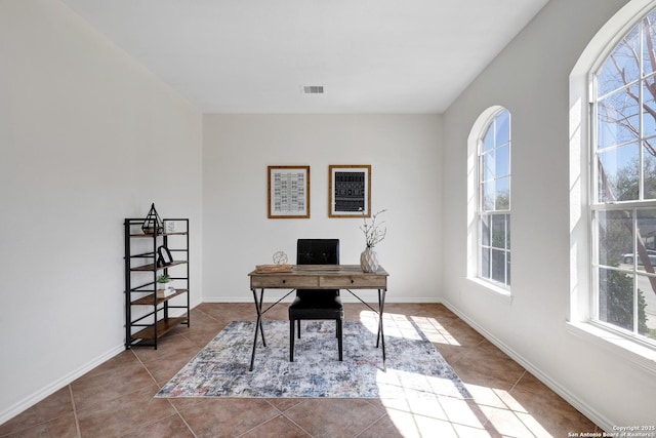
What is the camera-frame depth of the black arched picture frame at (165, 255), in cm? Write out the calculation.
Edges: (163, 245), (163, 266)
True size across the view: about 22.5 cm
Apparent size = 266 - 245 = 21 px
Focal length: about 300 px
Distance = focal length * true size / apparent size = 300 * 22.5 / 21 = 321.4 cm
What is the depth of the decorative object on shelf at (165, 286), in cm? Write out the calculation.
Edges: (164, 274), (164, 297)
True size across the view: about 24.3 cm
Apparent size = 297 - 274 = 23 px
Distance = focal length * true size / apparent size = 300 * 24.3 / 23 = 317.0 cm
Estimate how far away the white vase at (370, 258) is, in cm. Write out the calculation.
Edges: (368, 247), (368, 272)
True size across the view: about 21.7 cm
Apparent size = 272 - 247 = 25 px
Distance = focal length * true size / apparent size = 300 * 21.7 / 25 = 260.4 cm
